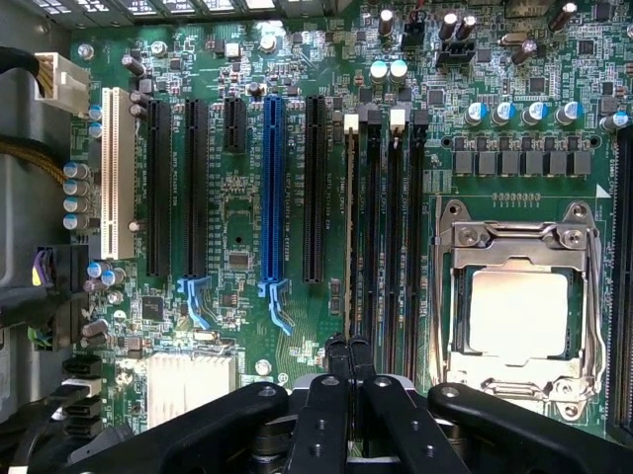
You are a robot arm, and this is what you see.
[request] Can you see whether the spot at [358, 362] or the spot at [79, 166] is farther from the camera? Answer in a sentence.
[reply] The farther one is the spot at [79, 166].
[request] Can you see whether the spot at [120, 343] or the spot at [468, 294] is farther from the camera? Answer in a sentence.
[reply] The farther one is the spot at [120, 343].
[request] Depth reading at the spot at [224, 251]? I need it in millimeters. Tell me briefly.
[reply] About 203 millimeters.
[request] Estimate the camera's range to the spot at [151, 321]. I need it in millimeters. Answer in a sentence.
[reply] It's 209 millimeters away.
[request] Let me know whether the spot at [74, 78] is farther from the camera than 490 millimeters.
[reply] no
